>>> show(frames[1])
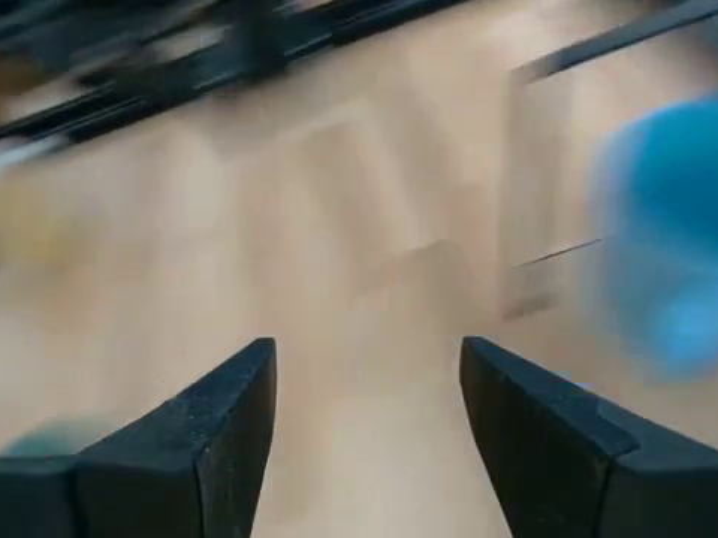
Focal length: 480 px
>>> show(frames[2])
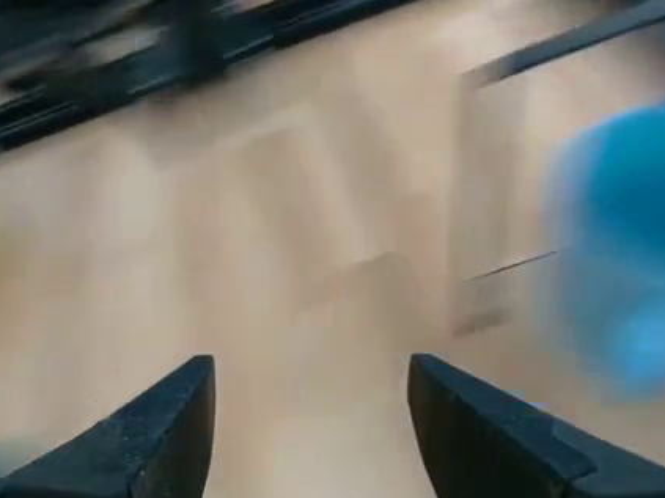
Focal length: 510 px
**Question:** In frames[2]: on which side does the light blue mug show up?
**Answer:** right

